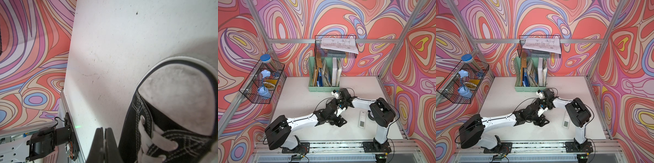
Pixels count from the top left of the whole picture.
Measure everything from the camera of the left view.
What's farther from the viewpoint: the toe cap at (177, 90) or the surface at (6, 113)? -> surface at (6, 113)
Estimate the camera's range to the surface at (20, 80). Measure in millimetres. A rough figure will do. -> 487
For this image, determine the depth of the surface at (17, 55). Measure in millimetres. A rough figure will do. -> 439
